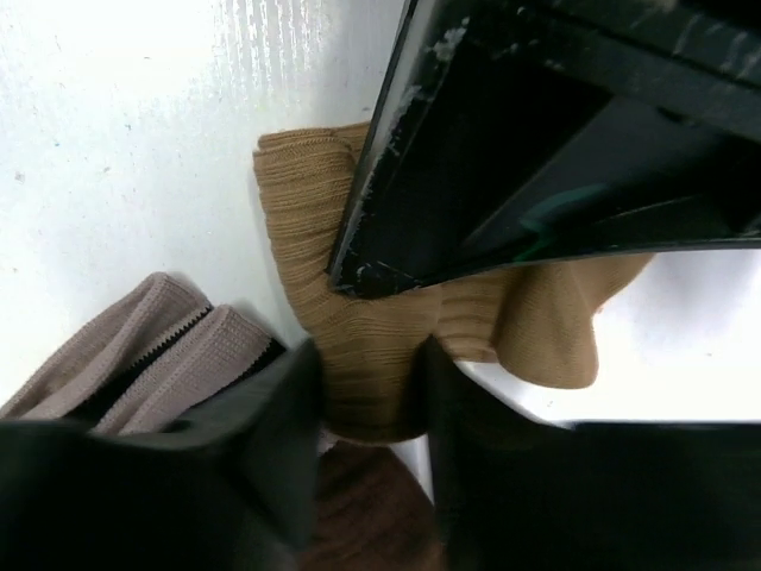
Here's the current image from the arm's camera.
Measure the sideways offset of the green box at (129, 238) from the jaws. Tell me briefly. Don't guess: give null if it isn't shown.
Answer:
null
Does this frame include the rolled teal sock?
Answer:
no
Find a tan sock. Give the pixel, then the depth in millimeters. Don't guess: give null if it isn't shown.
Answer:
(303, 227), 122 millimetres
